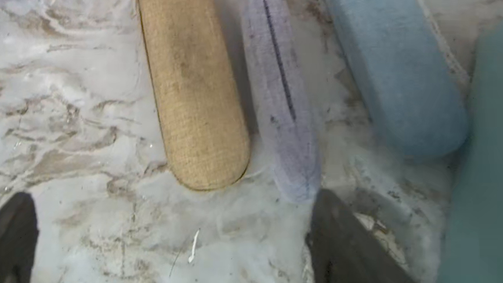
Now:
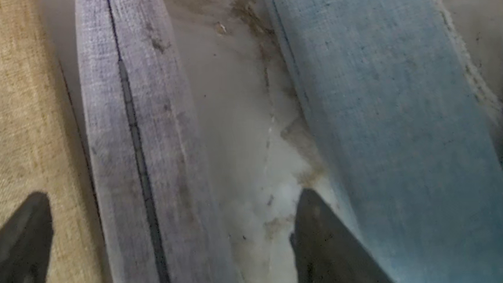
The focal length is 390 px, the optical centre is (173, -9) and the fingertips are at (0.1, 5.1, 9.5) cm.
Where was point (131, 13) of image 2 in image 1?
out of view
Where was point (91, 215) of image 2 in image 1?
[239, 79]
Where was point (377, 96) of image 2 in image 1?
[388, 42]
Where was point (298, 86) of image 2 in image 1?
[345, 46]
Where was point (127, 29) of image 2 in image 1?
out of view
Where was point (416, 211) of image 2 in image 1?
[409, 99]
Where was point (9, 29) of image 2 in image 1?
out of view
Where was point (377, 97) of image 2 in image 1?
[388, 42]
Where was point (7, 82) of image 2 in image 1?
[199, 17]
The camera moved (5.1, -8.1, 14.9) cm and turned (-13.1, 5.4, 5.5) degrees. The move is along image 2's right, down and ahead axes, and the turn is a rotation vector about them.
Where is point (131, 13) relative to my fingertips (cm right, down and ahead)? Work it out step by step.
Match in image 1: out of view, so can't triangulate
Depth by eye: about 12.4 cm
Right of the camera = (x - centre x) * depth / focal length = (131 - 173) * 12.4 / 390 = -1.3 cm
Down from the camera = (y - centre y) * depth / focal length = (13 - (-9)) * 12.4 / 390 = 0.7 cm
Offset = (right, down, depth) - fingertips = (-1.3, 0.7, 12.4) - (0.1, 5.1, 9.5) = (-1.4, -4.4, 2.9) cm
Between the fingers? no
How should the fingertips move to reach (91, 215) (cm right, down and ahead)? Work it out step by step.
Match in image 1: (239, 79)
Lens distortion: small
Without the rotation = (239, 79) rotated by (13.1, -5.4, -5.5) degrees = (204, -17)
Shift in y = -17 - 215 = -232 px
Pixels from centre = -17 - (-9) = -8 px
Depth = (focal length * move down - pixels from centre * move ahead) / shift = (390 * (-8.1) - (-8) * 14.9) / (-232) = (-3159 - (-119.2)) / (-232) = -3039.8 / (-232) = 13.1 cm
Right of the camera: about -2.7 cm
Down from the camera: about 7.0 cm
Offset = (right, down, depth) - fingertips = (-2.7, 7.0, 13.1) - (0.1, 5.1, 9.5) = (-2.8, 1.9, 3.6) cm
Between the fingers? no
